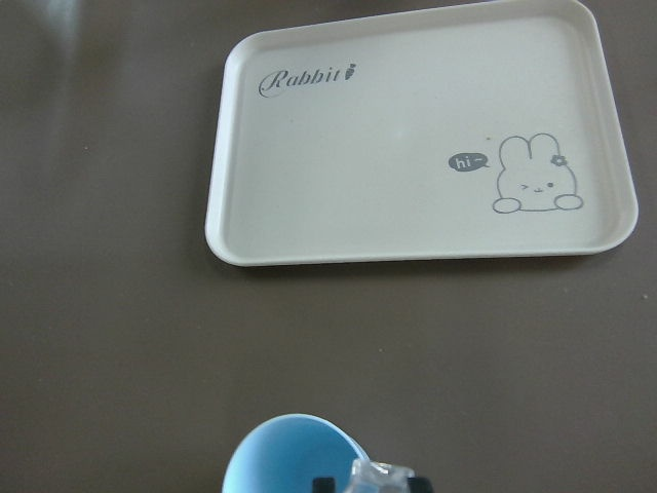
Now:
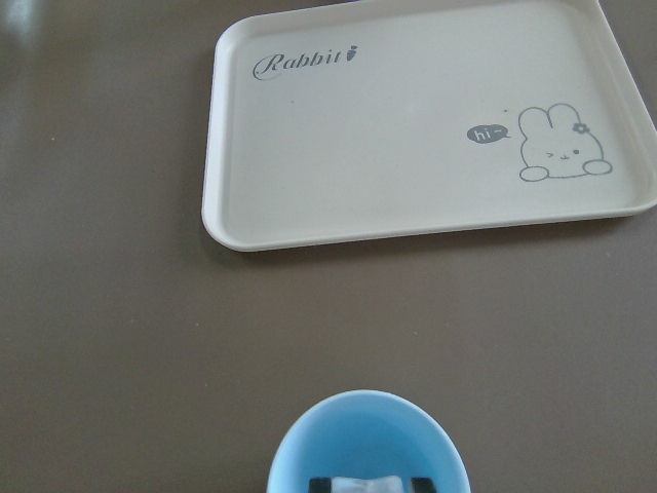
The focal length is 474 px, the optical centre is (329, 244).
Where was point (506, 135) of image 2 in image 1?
[486, 164]
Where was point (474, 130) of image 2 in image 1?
[456, 158]
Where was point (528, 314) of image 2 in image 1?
[481, 341]
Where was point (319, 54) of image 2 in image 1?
[320, 72]
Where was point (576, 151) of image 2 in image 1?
[550, 184]
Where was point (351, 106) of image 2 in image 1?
[345, 127]
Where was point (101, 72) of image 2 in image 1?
[125, 83]
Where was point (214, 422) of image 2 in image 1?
[207, 413]
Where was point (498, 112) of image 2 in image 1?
[481, 140]
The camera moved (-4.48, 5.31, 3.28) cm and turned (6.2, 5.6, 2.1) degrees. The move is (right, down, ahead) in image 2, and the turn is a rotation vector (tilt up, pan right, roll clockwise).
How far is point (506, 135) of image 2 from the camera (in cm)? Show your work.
Match in image 1: (486, 164)
Lens distortion: small
Corrected for the turn = (486, 164) rotated by (-6.2, -5.6, -2.1) degrees = (432, 213)
Disparity in y = 213 - 135 = 78 px
Pixels from centre = 213 - 244 = -31 px
Depth = (focal length * move down - pixels from centre * move ahead) / disparity = (474 * 5.31 - (-31) * 3.28) / 78 = (2516.94 - (-101.68)) / 78 = 2618.62 / 78 = 33.6 cm
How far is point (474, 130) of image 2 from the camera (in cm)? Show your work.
Match in image 1: (456, 158)
Lens distortion: small
Corrected for the turn = (456, 158) rotated by (-6.2, -5.6, -2.1) degrees = (404, 208)
Disparity in y = 208 - 130 = 78 px
Pixels from centre = 208 - 244 = -36 px
Depth = (focal length * move down - pixels from centre * move ahead) / disparity = (474 * 5.31 - (-36) * 3.28) / 78 = (2516.94 - (-118.08)) / 78 = 2635.02 / 78 = 33.8 cm
